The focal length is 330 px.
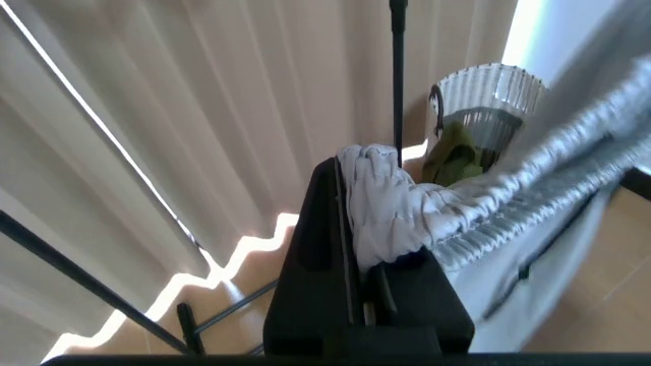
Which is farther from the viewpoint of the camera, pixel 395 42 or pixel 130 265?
pixel 130 265

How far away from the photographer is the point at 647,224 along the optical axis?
108.0 cm

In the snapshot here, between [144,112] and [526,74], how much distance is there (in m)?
1.02

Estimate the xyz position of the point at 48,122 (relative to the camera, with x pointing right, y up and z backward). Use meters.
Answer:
(-0.553, 0.125, -0.657)

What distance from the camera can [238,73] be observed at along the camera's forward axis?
78.5cm

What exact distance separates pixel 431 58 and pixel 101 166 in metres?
1.02

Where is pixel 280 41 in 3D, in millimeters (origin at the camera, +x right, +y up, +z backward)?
(-105, 348, -799)

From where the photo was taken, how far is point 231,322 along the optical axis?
3.382 ft

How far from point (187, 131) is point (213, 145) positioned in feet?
0.24

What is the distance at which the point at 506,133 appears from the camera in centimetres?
107.4

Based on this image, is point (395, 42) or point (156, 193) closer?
point (395, 42)

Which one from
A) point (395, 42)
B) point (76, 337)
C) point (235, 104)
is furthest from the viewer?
point (76, 337)

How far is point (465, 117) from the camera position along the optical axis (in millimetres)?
1088

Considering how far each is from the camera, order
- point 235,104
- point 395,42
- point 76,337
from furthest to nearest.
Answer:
point 76,337, point 235,104, point 395,42

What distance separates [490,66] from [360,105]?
0.41 meters

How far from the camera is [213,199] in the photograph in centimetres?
98.5

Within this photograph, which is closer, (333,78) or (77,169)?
(77,169)

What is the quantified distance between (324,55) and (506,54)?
858 millimetres

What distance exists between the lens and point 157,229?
3.040ft

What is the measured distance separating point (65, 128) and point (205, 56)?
324mm

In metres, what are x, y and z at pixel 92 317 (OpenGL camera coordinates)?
(-0.713, -0.412, -1.008)

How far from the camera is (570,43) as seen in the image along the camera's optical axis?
1.10 metres

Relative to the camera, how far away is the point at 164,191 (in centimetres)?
86.3
